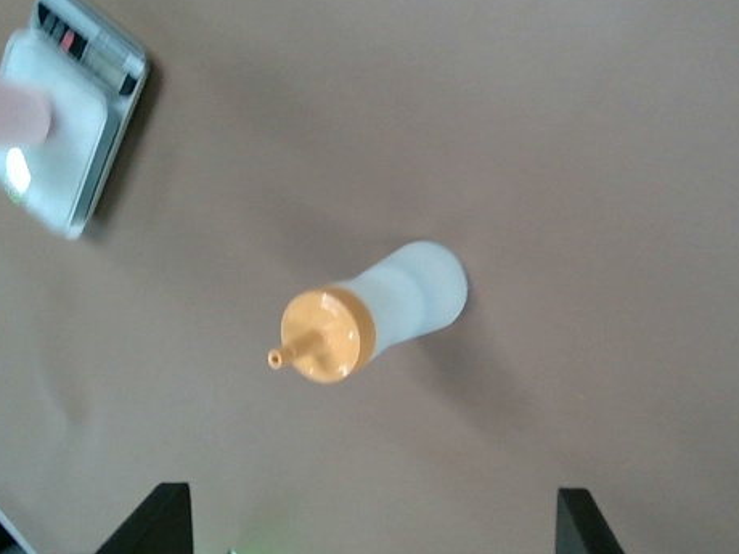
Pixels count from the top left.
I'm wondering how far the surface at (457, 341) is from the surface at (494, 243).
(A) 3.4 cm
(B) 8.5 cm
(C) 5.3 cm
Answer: (B)
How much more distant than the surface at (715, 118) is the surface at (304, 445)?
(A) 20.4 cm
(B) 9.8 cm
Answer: (A)
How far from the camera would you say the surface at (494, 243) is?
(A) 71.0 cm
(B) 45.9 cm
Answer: (B)
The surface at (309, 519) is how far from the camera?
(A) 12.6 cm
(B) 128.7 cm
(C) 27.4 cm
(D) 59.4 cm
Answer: (D)
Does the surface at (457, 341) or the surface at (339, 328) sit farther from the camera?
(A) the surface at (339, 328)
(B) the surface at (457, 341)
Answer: (B)
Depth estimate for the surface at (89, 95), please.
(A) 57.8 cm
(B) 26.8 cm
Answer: (A)
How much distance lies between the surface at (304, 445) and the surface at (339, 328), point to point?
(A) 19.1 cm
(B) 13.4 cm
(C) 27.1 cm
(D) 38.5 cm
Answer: (C)
